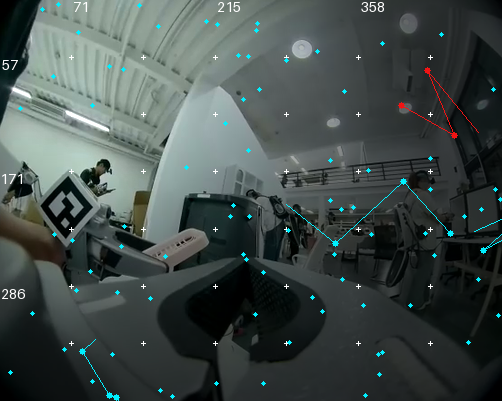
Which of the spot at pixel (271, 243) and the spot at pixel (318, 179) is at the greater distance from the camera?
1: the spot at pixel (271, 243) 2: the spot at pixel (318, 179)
2
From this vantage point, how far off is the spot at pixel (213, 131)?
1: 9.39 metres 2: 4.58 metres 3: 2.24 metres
3
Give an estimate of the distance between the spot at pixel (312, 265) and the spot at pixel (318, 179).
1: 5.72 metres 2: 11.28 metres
1
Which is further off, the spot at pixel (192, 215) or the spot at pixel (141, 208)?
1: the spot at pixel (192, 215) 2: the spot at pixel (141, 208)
2
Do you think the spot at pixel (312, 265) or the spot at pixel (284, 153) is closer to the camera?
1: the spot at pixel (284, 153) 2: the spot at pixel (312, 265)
2
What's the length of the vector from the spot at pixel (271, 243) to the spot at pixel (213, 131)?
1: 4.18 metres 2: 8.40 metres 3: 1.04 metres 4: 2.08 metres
4
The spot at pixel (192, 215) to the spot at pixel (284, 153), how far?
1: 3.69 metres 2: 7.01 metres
2
